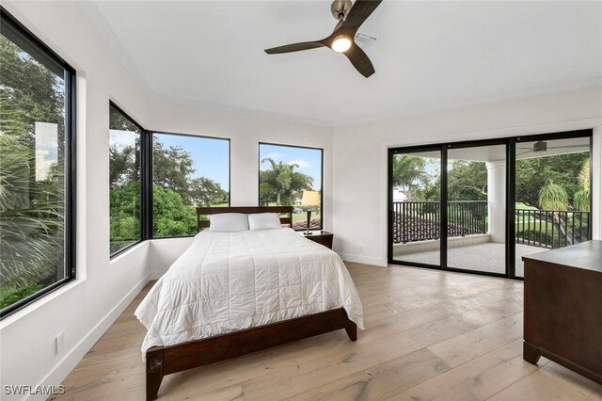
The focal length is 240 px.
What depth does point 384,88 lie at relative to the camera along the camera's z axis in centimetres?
330

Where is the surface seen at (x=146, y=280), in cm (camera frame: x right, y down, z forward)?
(-219, 114, 339)

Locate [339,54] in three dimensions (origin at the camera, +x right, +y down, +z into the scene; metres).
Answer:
(0.40, -1.52, 2.50)

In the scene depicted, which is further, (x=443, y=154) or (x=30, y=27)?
(x=443, y=154)

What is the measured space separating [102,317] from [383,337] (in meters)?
2.52

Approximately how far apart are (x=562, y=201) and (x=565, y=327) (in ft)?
8.80

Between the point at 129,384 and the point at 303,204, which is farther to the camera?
the point at 303,204

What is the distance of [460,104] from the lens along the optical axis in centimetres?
374

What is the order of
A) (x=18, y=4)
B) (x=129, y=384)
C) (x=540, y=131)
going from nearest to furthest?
(x=18, y=4), (x=129, y=384), (x=540, y=131)

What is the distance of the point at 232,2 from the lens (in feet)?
5.92

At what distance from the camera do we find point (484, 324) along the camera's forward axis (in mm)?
2352

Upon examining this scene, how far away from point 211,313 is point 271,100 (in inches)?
122

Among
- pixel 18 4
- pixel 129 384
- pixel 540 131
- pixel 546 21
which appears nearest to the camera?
pixel 18 4

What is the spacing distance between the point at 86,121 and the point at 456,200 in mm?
4895

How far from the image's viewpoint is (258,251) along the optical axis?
2086 millimetres

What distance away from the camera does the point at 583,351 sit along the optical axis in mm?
1550

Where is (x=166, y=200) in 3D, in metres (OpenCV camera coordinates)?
(-2.06, -0.01, 3.68)

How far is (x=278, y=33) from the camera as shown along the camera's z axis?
7.09 ft

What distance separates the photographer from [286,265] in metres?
1.90

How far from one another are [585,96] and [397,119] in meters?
2.25

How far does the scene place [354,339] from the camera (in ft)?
6.77

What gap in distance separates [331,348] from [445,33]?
293 centimetres
